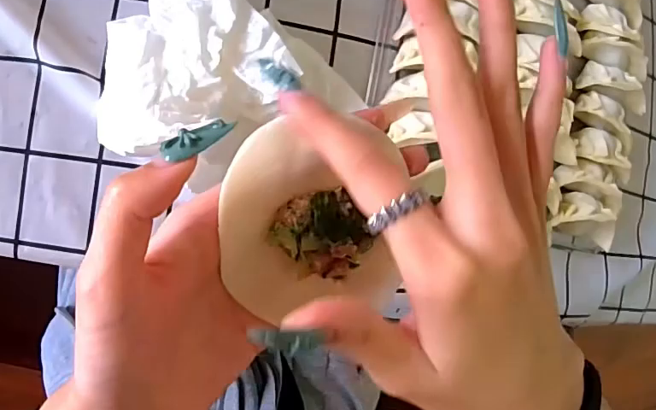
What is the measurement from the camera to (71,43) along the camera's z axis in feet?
0.761

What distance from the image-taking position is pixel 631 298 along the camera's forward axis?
1.205ft

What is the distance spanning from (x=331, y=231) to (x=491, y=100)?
2.83 inches

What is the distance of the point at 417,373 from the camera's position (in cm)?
15.6

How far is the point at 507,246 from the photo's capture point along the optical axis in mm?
146

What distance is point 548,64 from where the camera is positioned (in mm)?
151

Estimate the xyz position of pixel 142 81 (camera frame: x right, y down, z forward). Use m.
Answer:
(-0.081, -0.056, 0.218)

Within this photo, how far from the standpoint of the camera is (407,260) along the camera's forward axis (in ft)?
0.485

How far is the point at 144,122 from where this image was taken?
0.707ft

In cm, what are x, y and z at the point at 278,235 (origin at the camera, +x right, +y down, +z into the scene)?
(-1.7, 1.0, 18.1)

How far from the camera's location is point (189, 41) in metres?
0.227

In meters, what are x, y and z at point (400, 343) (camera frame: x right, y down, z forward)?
(0.023, 0.041, 0.153)

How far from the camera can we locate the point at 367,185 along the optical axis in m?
0.153

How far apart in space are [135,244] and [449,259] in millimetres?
88
